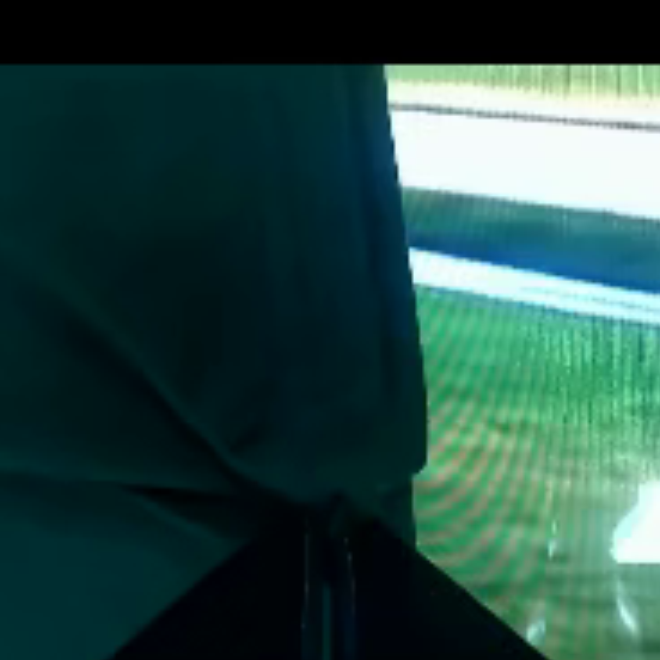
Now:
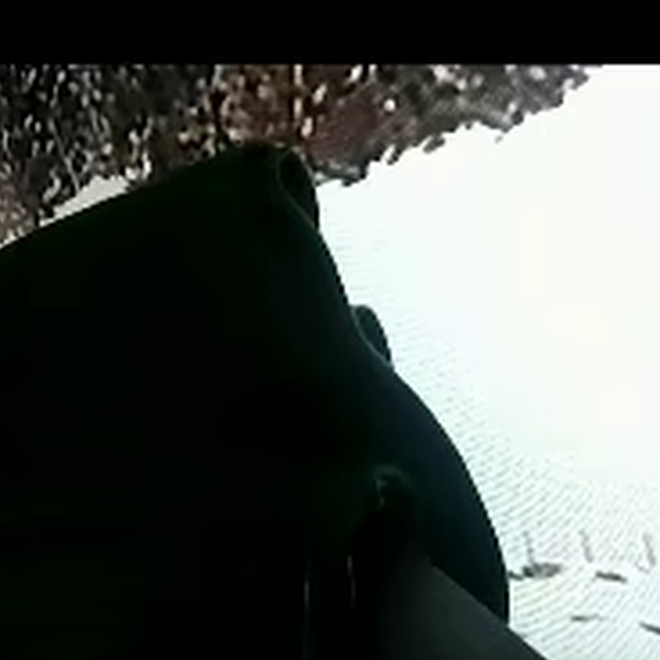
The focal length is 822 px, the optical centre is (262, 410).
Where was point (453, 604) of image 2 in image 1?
on the gripper
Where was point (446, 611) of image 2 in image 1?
on the gripper
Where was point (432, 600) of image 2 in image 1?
on the gripper
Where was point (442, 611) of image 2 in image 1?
on the gripper
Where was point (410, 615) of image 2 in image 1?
on the gripper
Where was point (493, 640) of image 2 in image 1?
on the gripper
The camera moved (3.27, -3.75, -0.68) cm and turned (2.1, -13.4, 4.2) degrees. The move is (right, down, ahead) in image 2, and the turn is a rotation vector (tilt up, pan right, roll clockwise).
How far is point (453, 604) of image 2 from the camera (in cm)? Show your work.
Match in image 1: it moves with the camera, so can't triangulate
Depth: about 11.9 cm
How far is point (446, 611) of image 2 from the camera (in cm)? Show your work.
Match in image 1: it moves with the camera, so can't triangulate
Depth: about 11.7 cm
